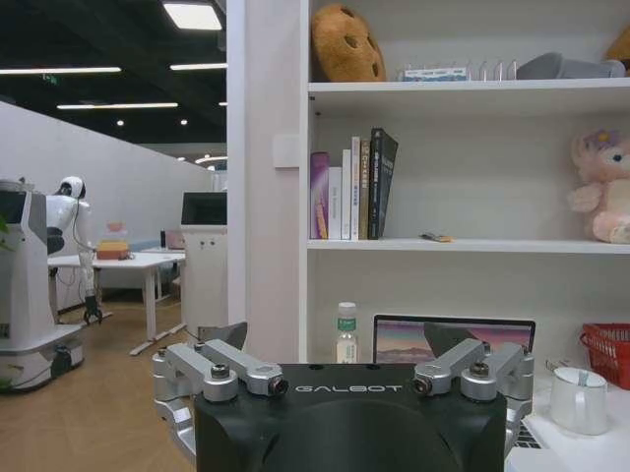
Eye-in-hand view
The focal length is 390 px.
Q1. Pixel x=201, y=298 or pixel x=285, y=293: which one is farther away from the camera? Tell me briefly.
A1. Probably pixel x=201, y=298.

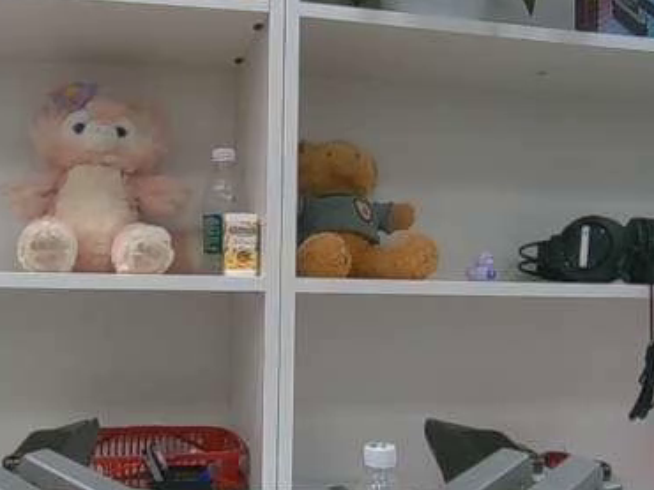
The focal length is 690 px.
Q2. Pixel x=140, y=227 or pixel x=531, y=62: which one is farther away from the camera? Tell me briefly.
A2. Probably pixel x=531, y=62.

